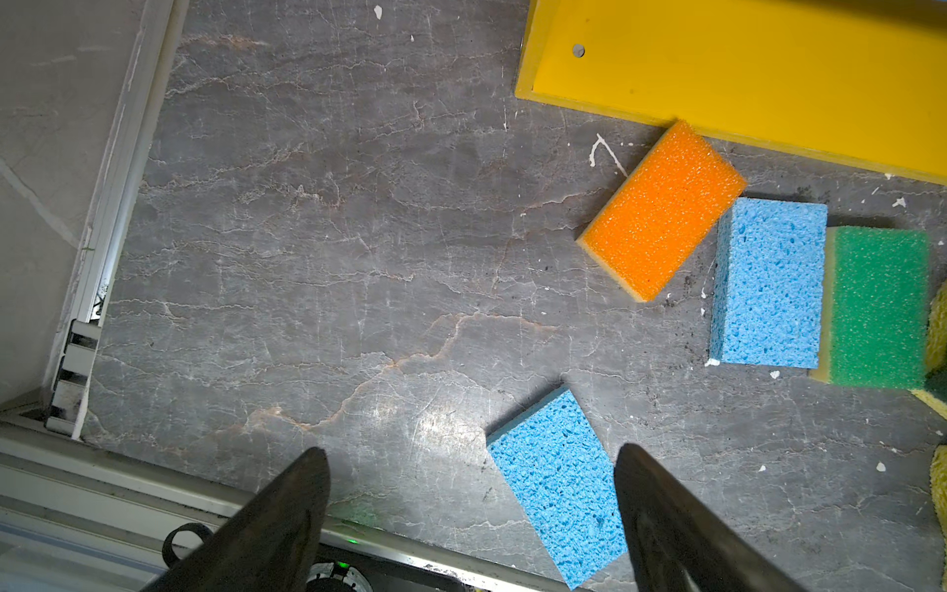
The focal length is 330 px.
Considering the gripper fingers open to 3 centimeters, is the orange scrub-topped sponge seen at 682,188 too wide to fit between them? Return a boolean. true
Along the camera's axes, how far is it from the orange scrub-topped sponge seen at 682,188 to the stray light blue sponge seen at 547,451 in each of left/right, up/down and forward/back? 10.2 centimeters to the left, 18.6 centimeters down and 0.1 centimeters back
